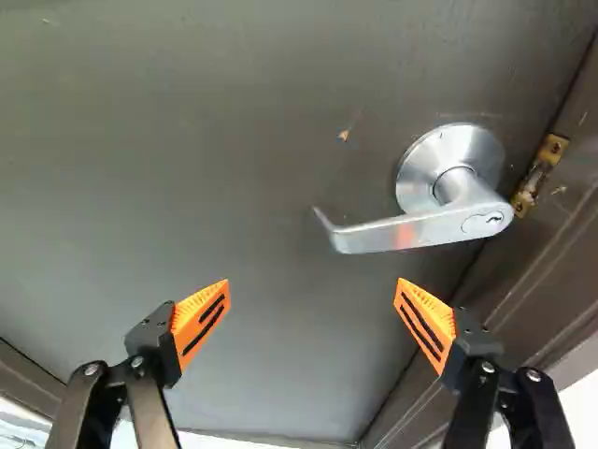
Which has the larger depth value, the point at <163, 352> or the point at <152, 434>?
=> The point at <163, 352>.
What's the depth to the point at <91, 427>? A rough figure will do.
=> 0.08 meters.
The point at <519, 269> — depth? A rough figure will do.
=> 0.19 meters.
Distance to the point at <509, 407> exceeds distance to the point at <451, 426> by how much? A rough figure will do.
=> 0.02 meters.
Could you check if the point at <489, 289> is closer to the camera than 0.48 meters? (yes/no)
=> Yes.
